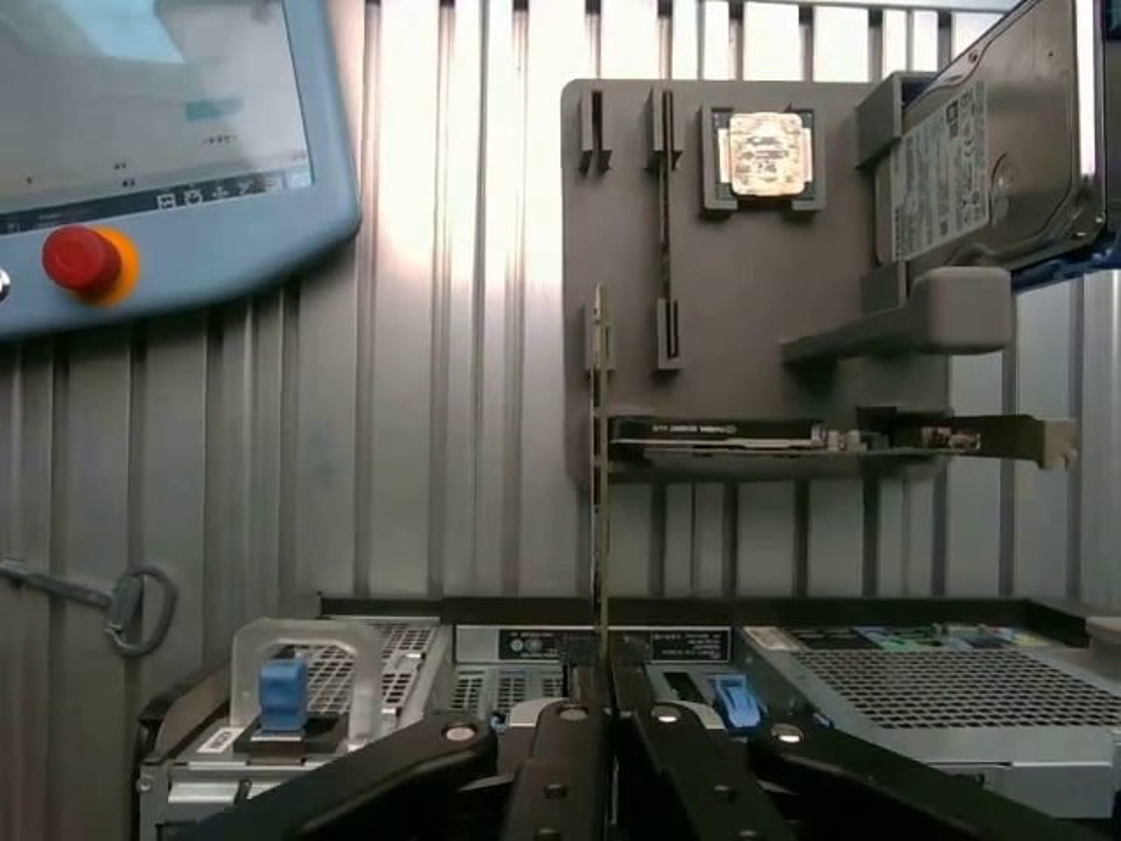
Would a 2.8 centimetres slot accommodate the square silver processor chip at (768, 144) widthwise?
No
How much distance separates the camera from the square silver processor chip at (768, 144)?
0.357 metres
